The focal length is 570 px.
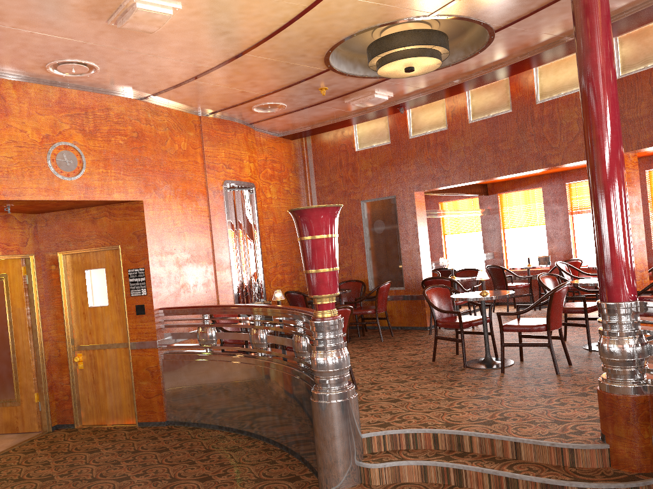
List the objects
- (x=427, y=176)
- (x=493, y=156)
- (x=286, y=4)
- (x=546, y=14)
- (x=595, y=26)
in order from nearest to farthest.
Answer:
(x=595, y=26)
(x=286, y=4)
(x=546, y=14)
(x=493, y=156)
(x=427, y=176)

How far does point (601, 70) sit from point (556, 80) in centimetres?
367

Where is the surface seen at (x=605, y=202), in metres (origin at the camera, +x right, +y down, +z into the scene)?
(1.64, -0.30, 3.33)

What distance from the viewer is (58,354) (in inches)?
252

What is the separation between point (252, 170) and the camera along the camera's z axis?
790cm

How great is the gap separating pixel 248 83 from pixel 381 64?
1.53m

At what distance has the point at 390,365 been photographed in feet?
20.2

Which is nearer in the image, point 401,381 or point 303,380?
point 303,380

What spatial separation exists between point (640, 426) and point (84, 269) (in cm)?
557

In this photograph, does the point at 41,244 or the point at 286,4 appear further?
the point at 41,244

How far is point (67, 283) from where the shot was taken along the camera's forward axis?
6.42 m

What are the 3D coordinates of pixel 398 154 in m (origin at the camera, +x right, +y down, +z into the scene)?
(1.09, -1.47, 8.48)

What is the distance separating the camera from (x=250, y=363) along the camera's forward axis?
212 inches

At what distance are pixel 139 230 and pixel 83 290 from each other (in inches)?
39.9

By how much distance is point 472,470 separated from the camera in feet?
11.7

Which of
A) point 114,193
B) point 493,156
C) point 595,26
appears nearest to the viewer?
point 595,26

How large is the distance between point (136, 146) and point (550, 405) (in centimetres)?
474

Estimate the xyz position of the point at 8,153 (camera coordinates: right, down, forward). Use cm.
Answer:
(-287, -90, 510)

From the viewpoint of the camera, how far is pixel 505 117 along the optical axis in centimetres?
722

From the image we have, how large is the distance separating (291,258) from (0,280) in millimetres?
3998

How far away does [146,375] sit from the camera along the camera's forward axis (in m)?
6.14

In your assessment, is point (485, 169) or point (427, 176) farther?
point (427, 176)

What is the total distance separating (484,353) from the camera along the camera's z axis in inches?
248
